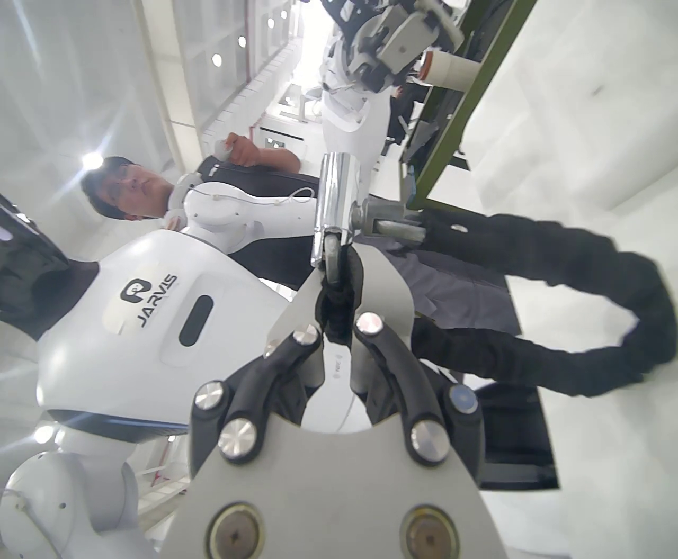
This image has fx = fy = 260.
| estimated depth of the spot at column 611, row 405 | 19 cm |
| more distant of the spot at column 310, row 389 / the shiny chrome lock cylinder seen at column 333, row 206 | the shiny chrome lock cylinder seen at column 333, row 206 |
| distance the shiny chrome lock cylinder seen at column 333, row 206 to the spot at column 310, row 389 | 7 cm |
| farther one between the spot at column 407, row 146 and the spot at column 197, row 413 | the spot at column 407, row 146 |
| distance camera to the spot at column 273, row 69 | 583 cm |
